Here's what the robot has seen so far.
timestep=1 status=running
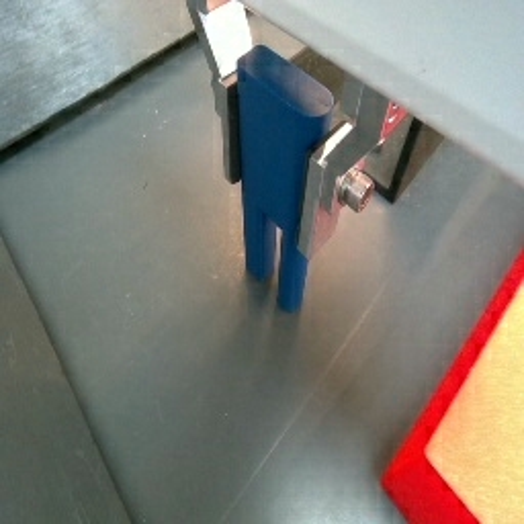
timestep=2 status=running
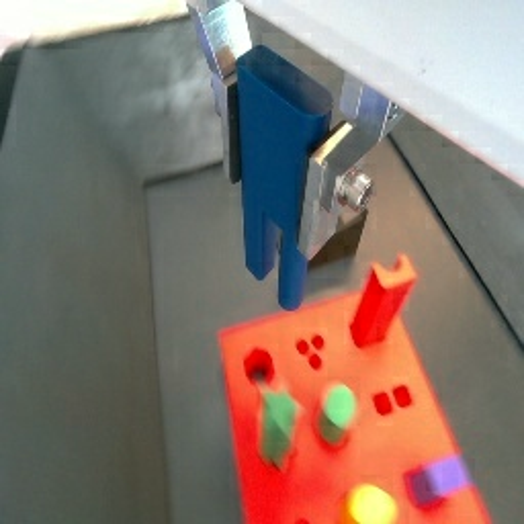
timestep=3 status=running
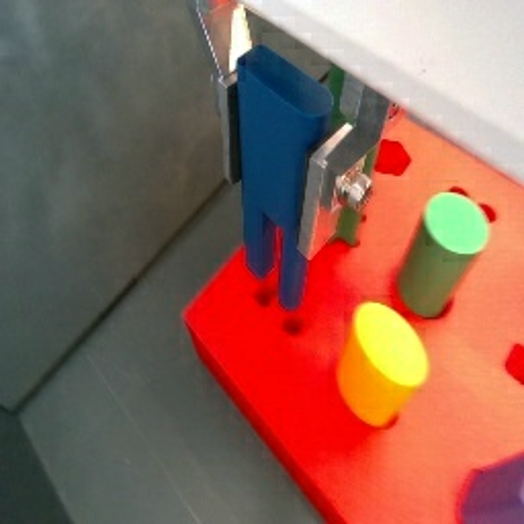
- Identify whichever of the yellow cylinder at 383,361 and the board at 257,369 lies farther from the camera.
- the board
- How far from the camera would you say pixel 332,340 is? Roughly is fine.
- approx. 20 cm
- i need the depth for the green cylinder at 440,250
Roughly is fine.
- approx. 17 cm
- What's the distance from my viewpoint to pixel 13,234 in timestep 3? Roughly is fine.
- approx. 23 cm
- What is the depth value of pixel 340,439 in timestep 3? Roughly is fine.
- approx. 17 cm
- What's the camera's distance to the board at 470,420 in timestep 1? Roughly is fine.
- approx. 11 cm
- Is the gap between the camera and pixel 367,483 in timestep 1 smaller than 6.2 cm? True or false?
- false
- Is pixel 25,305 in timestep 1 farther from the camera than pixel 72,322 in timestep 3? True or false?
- false
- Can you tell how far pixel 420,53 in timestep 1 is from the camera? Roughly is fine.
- approx. 6 cm
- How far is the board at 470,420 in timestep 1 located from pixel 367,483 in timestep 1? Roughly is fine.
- approx. 6 cm
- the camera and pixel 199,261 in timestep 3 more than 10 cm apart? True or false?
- true
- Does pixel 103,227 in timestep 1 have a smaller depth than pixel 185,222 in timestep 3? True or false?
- true
